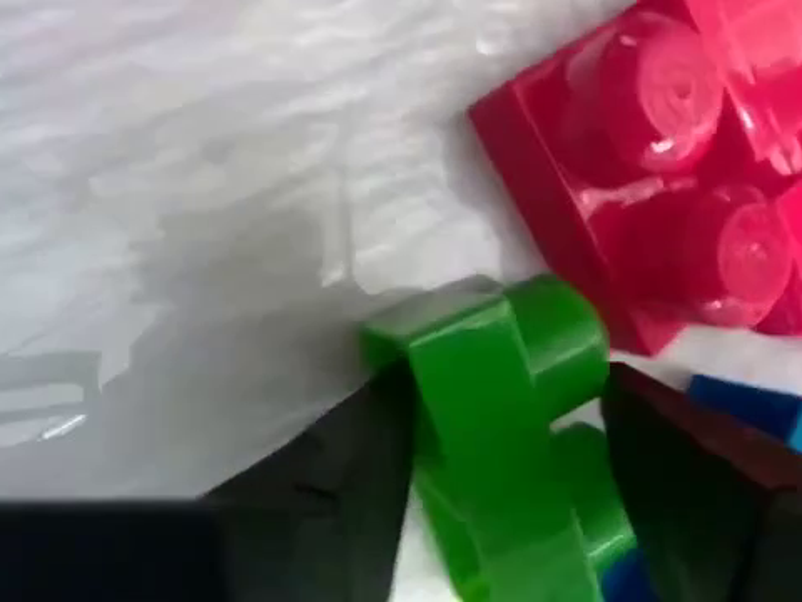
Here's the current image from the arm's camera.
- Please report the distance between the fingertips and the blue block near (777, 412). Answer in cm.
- 6.2 cm
